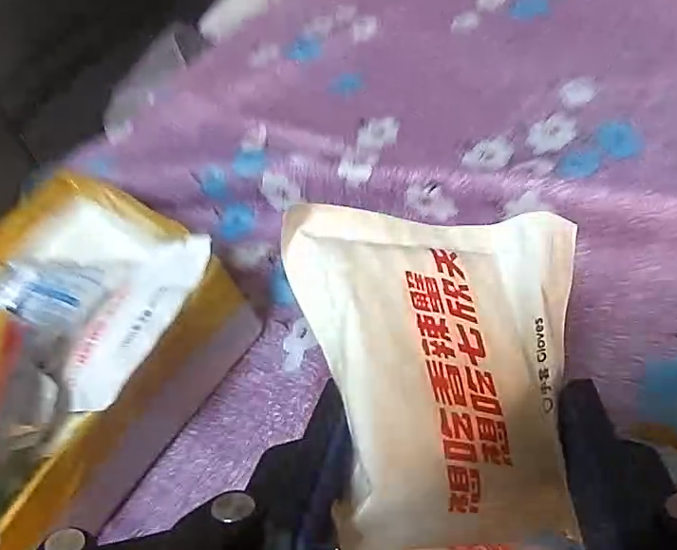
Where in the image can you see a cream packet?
(440, 361)
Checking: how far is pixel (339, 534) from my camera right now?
Approximately 0.097 metres.
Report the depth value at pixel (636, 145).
Approximately 0.238 metres.
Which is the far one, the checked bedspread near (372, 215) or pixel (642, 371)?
Not visible.
